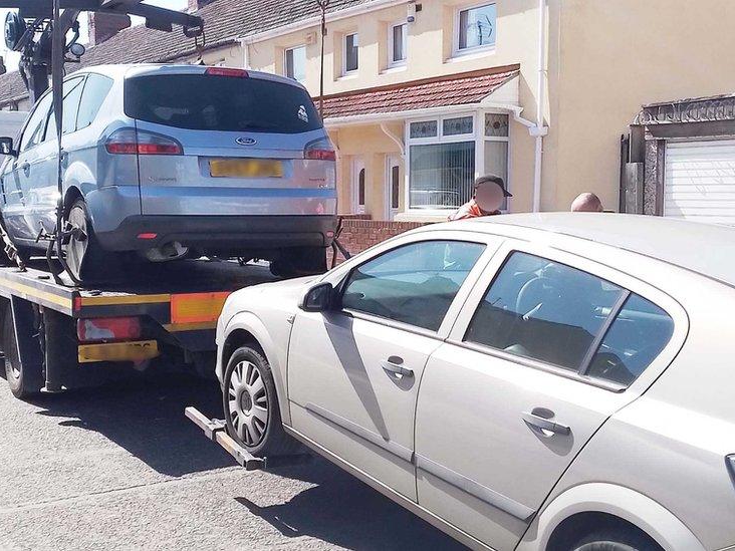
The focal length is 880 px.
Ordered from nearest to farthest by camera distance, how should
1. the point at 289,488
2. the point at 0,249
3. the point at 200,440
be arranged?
the point at 289,488 < the point at 200,440 < the point at 0,249

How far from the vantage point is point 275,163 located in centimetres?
614

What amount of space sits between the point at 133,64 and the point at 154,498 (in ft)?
10.4

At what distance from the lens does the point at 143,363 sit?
6.35m

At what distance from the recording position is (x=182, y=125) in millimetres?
5931

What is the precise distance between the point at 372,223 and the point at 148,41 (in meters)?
15.7

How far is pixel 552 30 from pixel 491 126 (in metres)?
1.84

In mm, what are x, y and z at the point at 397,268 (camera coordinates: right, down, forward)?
(139, -33, 4124)

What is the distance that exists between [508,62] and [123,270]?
9977 mm

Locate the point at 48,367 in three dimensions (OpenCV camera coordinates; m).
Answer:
(-2.22, 0.64, 6.13)

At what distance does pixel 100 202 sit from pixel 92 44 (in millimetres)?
31260

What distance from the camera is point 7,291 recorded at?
6.85 meters

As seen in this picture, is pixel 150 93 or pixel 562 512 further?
pixel 150 93

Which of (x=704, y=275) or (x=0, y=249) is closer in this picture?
(x=704, y=275)

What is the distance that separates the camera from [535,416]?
2.92m

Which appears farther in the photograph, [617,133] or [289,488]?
[617,133]

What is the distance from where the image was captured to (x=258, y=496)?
4930 mm

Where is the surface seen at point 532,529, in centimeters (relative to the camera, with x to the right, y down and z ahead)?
(55, 85, 294)

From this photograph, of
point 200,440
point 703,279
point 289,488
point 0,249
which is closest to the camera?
point 703,279

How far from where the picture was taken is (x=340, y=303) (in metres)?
4.29

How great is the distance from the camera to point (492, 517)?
3.13 m

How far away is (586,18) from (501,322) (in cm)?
1171

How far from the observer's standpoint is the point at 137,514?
4.59 metres
